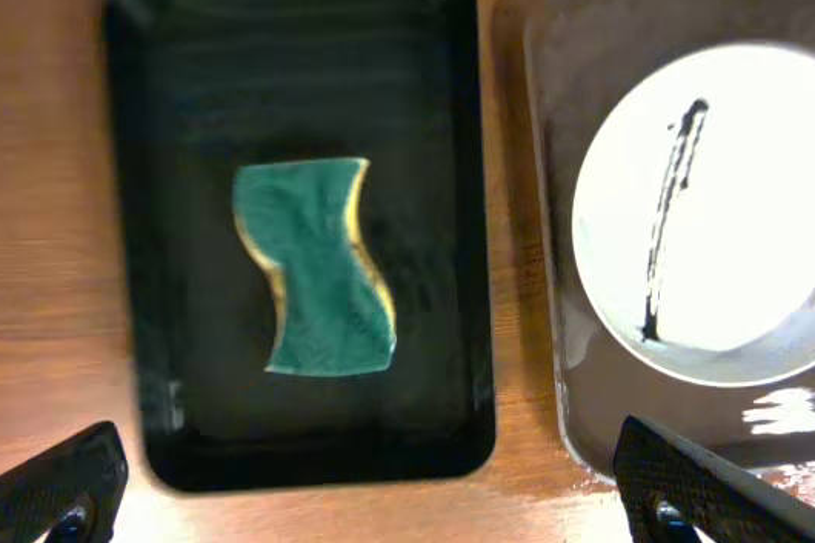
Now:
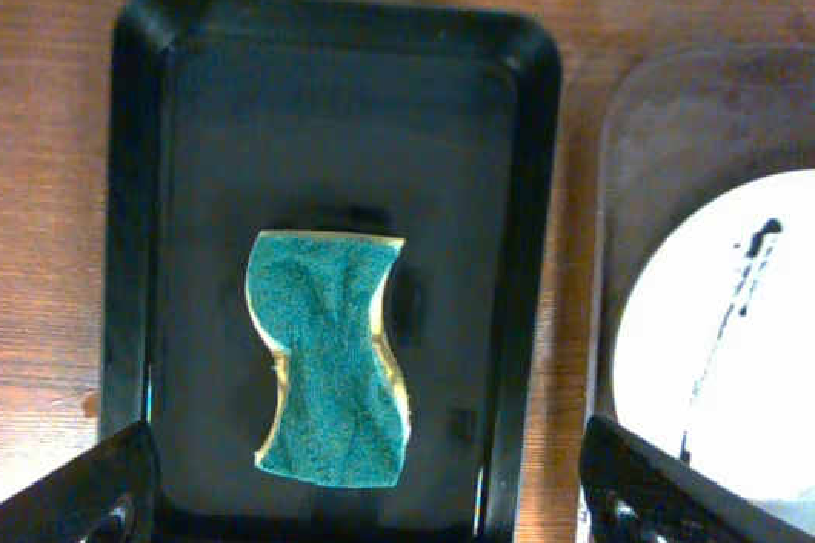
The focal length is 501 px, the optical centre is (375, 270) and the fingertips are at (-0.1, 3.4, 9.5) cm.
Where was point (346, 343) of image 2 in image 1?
[328, 251]
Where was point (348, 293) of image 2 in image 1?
[324, 207]
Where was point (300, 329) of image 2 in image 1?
[287, 244]
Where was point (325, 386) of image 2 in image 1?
[316, 291]
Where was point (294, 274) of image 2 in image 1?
[275, 196]
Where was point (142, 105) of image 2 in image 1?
[130, 77]
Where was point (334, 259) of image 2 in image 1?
[307, 179]
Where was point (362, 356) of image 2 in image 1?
[343, 260]
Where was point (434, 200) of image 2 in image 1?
[384, 121]
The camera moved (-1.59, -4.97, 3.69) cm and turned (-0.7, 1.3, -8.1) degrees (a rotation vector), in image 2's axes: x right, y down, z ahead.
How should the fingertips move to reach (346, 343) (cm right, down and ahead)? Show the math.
Match in image 1: (328, 251)
Lens distortion: small
With the camera's turn undone = (328, 251) rotated by (0.7, -1.3, 8.1) degrees = (320, 238)
Shift in y = 238 − 343 = -105 px
Pixels from centre = 238 − 270 = -32 px
Depth = (focal length × move down − pixels from centre × move ahead) / shift = (501 × (-4.97) − (-32) × 3.69) / (-105) = (-2489.97 − (-118.08)) / (-105) = -2371.89 / (-105) = 22.6 cm
Right of the camera = (x − centre x) × depth / focal length = (346 − 375) × 22.6 / 501 = -1.3 cm
Down from the camera = (y − centre y) × depth / focal length = (343 − 270) × 22.6 / 501 = 3.3 cm
From the fingertips = (right, down, depth) − fingertips = (-1.3, 3.3, 22.6) − (-0.1, 3.4, 9.5) = (-1.2, -0.1, 13.1) cm
Between the fingers? no
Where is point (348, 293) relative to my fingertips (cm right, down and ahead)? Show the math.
Match in image 1: (324, 207)
Lens distortion: small
With the camera's turn undone = (324, 207) rotated by (0.7, -1.3, 8.1) degrees = (322, 193)
Shift in y = 193 − 293 = -100 px
Pixels from centre = 193 − 270 = -77 px
Depth = (focal length × move down − pixels from centre × move ahead) / shift = (501 × (-4.97) − (-77) × 3.69) / (-100) = (-2489.97 − (-284.13)) / (-100) = -2205.84 / (-100) = 22.1 cm
Right of the camera = (x − centre x) × depth / focal length = (348 − 375) × 22.1 / 501 = -1.2 cm
Down from the camera = (y − centre y) × depth / focal length = (293 − 270) × 22.1 / 501 = 1.0 cm
From the fingertips = (right, down, depth) − fingertips = (-1.2, 1.0, 22.1) − (-0.1, 3.4, 9.5) = (-1.1, -2.4, 12.6) cm
Between the fingers? no
